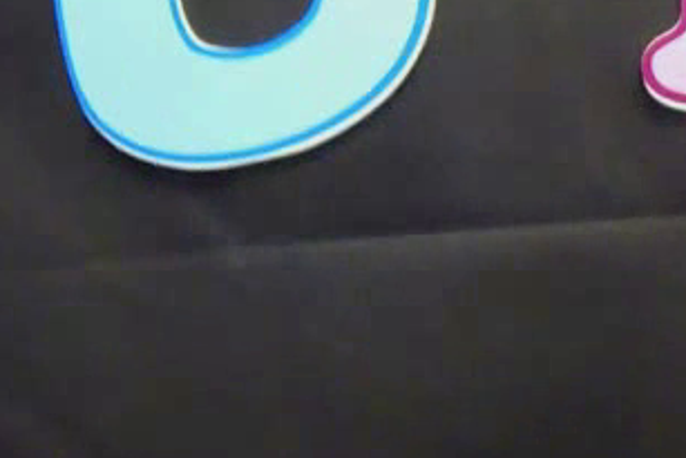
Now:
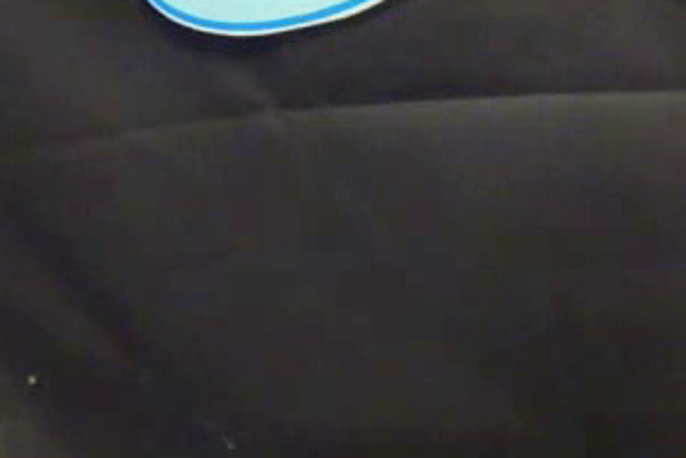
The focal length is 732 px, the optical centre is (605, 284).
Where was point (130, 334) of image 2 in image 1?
[111, 455]
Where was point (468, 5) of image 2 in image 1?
[430, 131]
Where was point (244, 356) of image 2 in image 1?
out of view
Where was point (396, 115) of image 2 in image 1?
[364, 247]
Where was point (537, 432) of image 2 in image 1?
out of view
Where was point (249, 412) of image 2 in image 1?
out of view
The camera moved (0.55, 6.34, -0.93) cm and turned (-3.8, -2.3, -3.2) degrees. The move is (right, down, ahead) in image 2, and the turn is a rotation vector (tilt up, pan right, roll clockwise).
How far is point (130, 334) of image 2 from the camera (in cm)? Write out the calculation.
Same point in image 1: (111, 455)
Lens distortion: too large to triangulate
Depth ≈ 56.4 cm
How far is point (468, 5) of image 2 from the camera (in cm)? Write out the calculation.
Same point in image 1: (430, 131)
Lens distortion: too large to triangulate
Depth ≈ 42.2 cm
